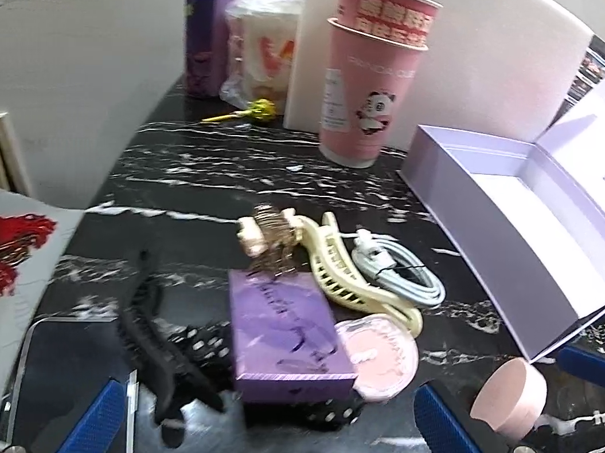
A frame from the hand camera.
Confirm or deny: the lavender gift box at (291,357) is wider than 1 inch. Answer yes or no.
yes
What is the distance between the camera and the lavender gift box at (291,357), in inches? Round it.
6
